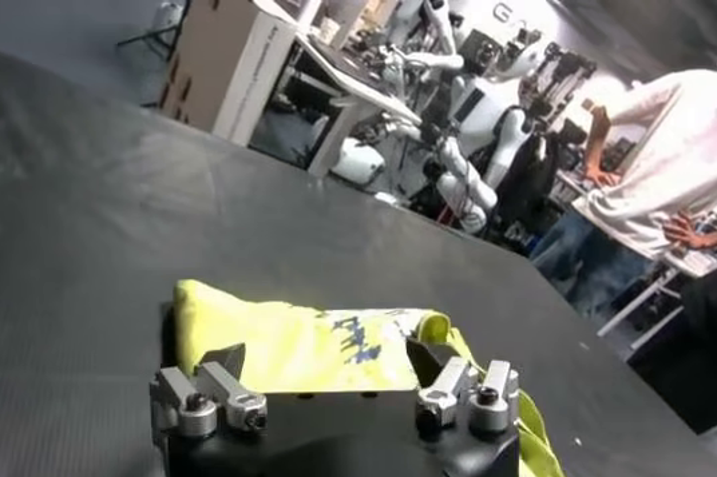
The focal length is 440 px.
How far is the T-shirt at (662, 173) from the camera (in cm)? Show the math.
Actual size ≈ 68.4 cm
Edge pixels: (637, 251), (696, 70)
Size in pixels = √((696 − 637)² + (251 − 70)²) = 190 px
Depth = focal length × actual size / size in pixels = 440 × 68.4 / 190 = 158.4 cm
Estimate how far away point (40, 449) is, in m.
0.20
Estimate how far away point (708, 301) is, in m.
1.21
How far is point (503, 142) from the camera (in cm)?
191.3
